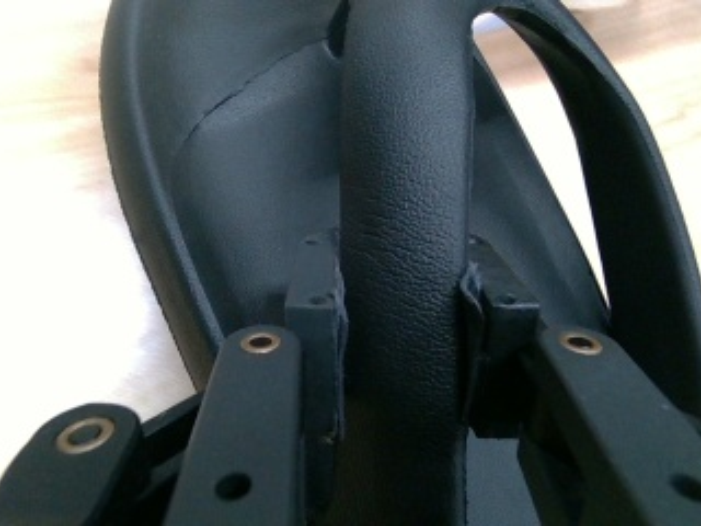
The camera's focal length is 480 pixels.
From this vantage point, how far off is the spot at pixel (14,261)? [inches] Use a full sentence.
The spot at pixel (14,261) has a depth from the camera of 5.9 in.
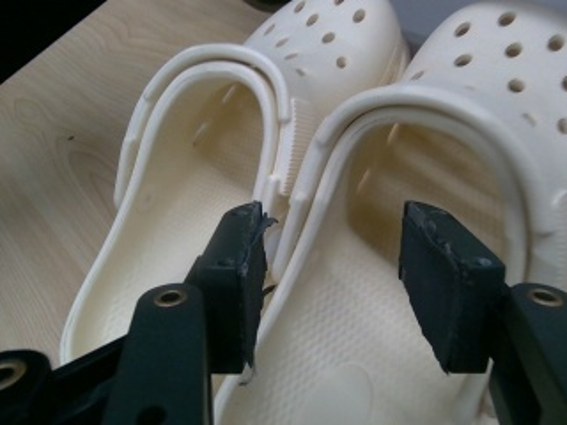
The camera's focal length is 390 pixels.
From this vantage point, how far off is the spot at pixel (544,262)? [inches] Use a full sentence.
The spot at pixel (544,262) has a depth from the camera of 4.2 in.
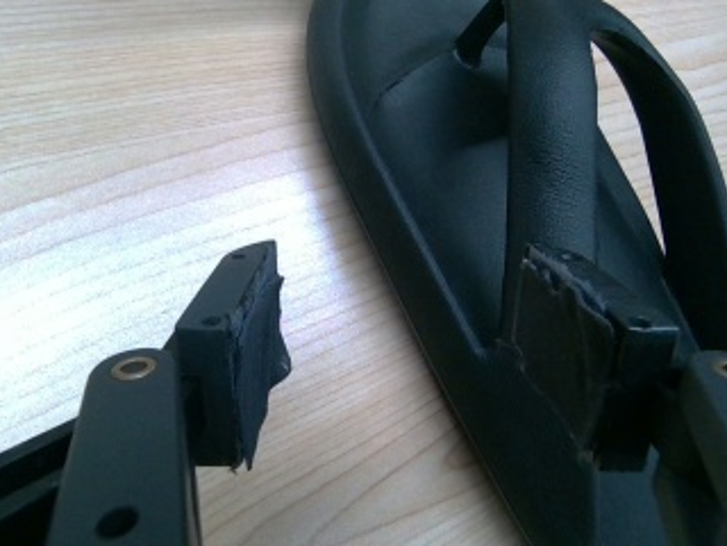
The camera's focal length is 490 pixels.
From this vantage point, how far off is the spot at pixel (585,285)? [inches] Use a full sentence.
The spot at pixel (585,285) has a depth from the camera of 3.3 in.
